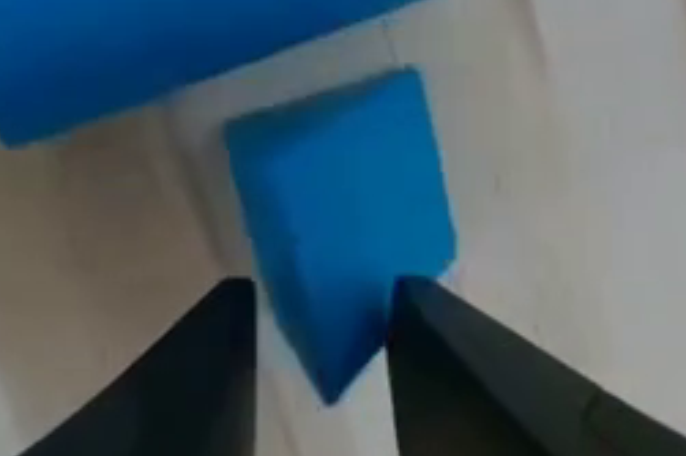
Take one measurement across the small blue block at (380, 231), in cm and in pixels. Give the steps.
Real size ≈ 2.6 cm
Edges: (258, 265), (450, 212)
Size in the image = √((450 − 258)² + (265 − 212)²) = 199 px
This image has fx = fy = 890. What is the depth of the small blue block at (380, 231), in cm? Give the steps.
Depth = focal length × real size / size in the image = 890 × 2.6 / 199 = 11.6 cm
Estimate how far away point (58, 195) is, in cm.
11.5
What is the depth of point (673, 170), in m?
0.132
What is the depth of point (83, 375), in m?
0.121
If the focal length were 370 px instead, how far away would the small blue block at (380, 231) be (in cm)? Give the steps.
Depth = focal length × real size / size in the image = 370 × 2.6 / 199 = 4.8 cm
